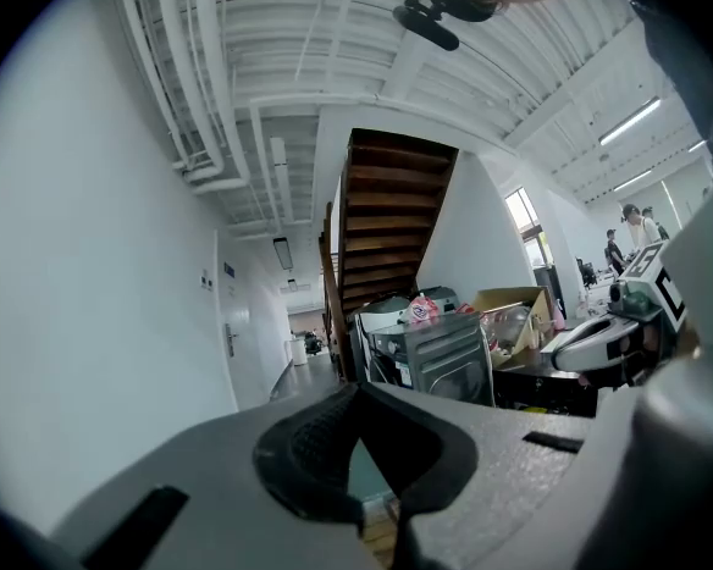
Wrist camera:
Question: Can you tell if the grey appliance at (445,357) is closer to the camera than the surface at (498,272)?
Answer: Yep

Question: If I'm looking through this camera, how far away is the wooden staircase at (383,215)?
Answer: Roughly 6.9 feet

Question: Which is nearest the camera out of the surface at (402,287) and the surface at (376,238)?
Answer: The surface at (376,238)

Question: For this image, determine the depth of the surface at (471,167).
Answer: Roughly 5.4 feet

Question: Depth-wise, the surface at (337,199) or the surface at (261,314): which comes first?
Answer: The surface at (337,199)

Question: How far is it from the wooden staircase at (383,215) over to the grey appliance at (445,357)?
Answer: Roughly 5.7 feet

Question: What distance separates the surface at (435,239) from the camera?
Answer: Roughly 7.6 feet

